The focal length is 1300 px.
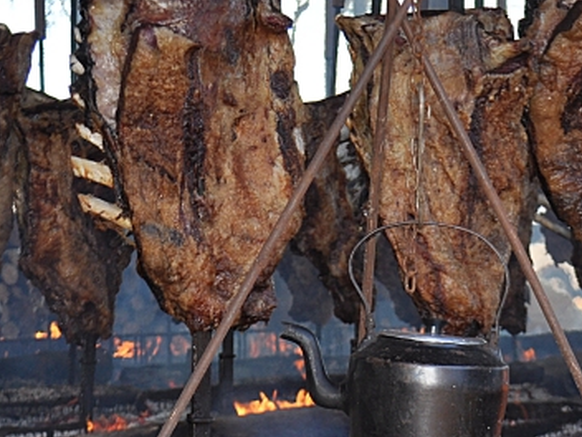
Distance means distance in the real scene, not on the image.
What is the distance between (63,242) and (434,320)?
244 cm

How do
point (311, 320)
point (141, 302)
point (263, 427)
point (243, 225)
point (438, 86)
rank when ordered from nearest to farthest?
point (438, 86) → point (243, 225) → point (263, 427) → point (311, 320) → point (141, 302)

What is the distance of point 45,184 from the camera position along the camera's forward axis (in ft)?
23.2

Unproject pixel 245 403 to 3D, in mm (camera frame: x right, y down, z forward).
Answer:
(-276, 1137, 8041)

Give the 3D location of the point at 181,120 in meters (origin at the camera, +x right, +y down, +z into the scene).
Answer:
(-0.41, -0.37, 5.11)

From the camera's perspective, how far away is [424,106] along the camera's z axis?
486 cm

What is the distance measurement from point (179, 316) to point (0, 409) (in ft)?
10.4

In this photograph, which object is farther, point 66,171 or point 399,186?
point 66,171

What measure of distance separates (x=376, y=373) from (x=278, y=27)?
169 cm

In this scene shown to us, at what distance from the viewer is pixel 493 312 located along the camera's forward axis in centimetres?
549

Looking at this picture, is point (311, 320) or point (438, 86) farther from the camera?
point (311, 320)

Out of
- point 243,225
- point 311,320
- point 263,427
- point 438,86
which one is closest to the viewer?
point 438,86

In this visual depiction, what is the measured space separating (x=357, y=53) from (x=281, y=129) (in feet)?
1.59

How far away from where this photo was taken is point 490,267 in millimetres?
5521

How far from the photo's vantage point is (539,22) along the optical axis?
219 inches

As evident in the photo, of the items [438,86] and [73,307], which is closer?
[438,86]

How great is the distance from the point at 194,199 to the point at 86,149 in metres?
1.33

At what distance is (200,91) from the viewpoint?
5.10 m

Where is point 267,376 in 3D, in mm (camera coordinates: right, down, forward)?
(-180, 1215, 10028)

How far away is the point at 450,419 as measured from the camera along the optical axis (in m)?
3.76

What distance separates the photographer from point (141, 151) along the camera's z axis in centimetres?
509

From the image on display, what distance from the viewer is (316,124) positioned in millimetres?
6889

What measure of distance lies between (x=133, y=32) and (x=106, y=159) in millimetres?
547
